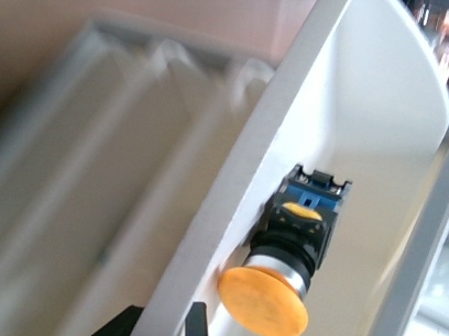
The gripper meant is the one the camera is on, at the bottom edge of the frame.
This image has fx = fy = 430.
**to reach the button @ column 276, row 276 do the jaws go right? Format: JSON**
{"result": true}

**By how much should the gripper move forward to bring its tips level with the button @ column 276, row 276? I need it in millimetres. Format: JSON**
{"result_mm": 7}

